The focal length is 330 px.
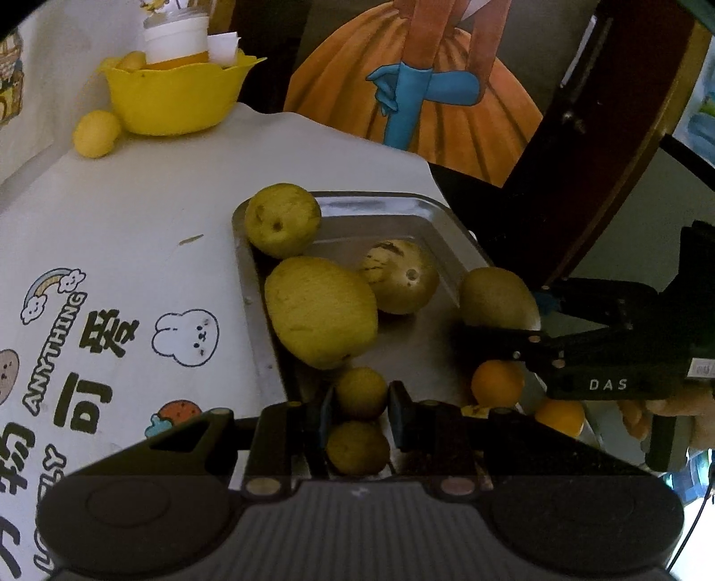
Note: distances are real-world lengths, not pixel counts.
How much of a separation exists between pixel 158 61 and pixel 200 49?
52mm

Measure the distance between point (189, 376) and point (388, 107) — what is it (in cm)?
69.7

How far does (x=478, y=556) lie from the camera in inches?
1.52

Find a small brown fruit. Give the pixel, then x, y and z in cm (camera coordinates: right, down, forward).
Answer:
(360,393), at (0.0, 3.7, 14.4)

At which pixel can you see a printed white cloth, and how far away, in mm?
(133, 250), 192 mm

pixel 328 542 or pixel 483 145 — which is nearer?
pixel 328 542

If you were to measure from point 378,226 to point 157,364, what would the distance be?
0.687 ft

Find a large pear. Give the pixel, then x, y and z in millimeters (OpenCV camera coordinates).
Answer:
(320,310), at (-18, 0, 151)

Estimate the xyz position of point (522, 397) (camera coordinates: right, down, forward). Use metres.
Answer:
(0.110, 0.059, 0.200)

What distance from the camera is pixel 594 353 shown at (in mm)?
136

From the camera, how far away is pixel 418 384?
0.190 m

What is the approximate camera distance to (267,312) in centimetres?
18.2

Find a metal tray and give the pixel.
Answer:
(393, 215)

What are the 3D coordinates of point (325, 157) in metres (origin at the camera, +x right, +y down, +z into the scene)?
(-0.043, -0.186, 0.372)

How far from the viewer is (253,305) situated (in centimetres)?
18.2

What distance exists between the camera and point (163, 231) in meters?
0.213

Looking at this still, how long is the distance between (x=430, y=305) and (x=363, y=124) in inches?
23.56

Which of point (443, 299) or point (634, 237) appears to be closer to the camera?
point (443, 299)

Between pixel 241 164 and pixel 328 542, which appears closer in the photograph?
pixel 328 542

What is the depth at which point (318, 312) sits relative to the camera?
151mm

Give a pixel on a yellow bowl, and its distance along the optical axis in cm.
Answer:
(179, 96), 25.6 cm

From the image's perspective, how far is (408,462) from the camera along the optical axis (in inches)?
6.12

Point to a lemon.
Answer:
(95, 134)
